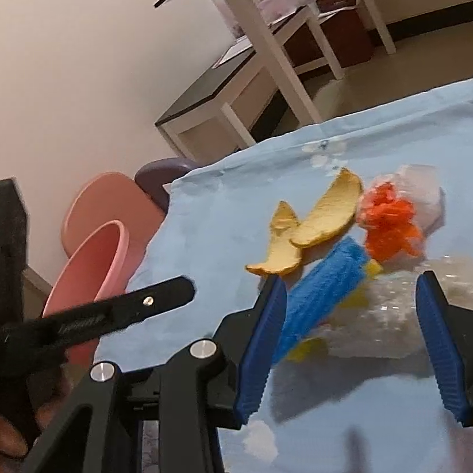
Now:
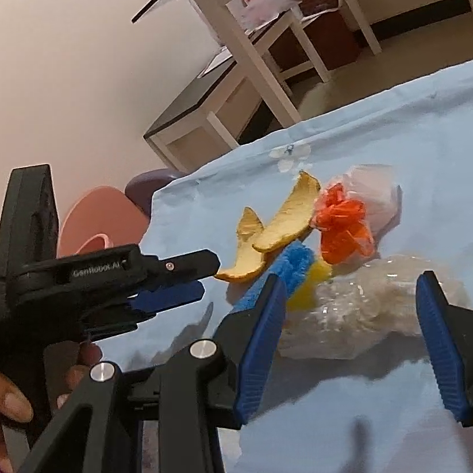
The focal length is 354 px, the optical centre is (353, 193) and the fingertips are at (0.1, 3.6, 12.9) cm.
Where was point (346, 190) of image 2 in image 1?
[396, 189]
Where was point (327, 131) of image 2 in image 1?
[363, 129]
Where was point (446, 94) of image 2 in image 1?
out of view
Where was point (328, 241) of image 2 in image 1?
[374, 239]
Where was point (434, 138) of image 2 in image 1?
out of view
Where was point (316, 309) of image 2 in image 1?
[374, 307]
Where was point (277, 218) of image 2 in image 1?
[313, 213]
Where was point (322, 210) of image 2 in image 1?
[370, 207]
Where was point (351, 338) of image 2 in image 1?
[408, 337]
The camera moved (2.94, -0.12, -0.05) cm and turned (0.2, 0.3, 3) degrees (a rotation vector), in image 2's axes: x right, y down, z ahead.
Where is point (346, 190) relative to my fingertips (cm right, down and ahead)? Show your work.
Same point in image 1: (396, 189)
Lens distortion: small
With the camera's turn undone = (396, 189) rotated by (-0.2, -0.3, -3) degrees = (394, 188)
Shift in x = 394 − 346 = 48 px
Pixels from centre = 394 − 353 = 41 px
Depth = (focal length × move right − pixels from centre × move ahead) ÷ shift = (354 × 2.94 − 41 × (-0.05)) ÷ 48 = (1040.76 − (-2.05)) ÷ 48 = 1042.81 ÷ 48 = 21.7 cm
Right of the camera = (x − centre x) × depth ÷ focal length = (346 − 353) × 21.7 ÷ 354 = -0.4 cm
Down from the camera = (y − centre y) × depth ÷ focal length = (190 − 193) × 21.7 ÷ 354 = -0.2 cm
From the fingertips = (right, down, depth) − fingertips = (-0.4, -0.2, 21.7) − (0.1, 3.6, 12.9) = (-0.5, -3.8, 8.8) cm
Between the fingers? no
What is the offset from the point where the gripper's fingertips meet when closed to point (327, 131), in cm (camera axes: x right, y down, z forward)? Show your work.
Same point in image 1: (363, 129)
Lens distortion: small
With the camera's turn undone = (363, 129) rotated by (-0.2, -0.3, -3) degrees = (358, 130)
Shift in x = 358 − 327 = 31 px
Pixels from centre = 358 − 353 = 5 px
Depth = (focal length × move right − pixels from centre × move ahead) ÷ shift = (354 × 2.94 − 5 × (-0.05)) ÷ 31 = (1040.76 − (-0.25)) ÷ 31 = 1041.01 ÷ 31 = 33.6 cm
Right of the camera = (x − centre x) × depth ÷ focal length = (327 − 353) × 33.6 ÷ 354 = -2.5 cm
Down from the camera = (y − centre y) × depth ÷ focal length = (131 − 193) × 33.6 ÷ 354 = -5.9 cm
From the fingertips = (right, down, depth) − fingertips = (-2.5, -5.9, 33.6) − (0.1, 3.6, 12.9) = (-2.6, -9.5, 20.7) cm
Between the fingers? no
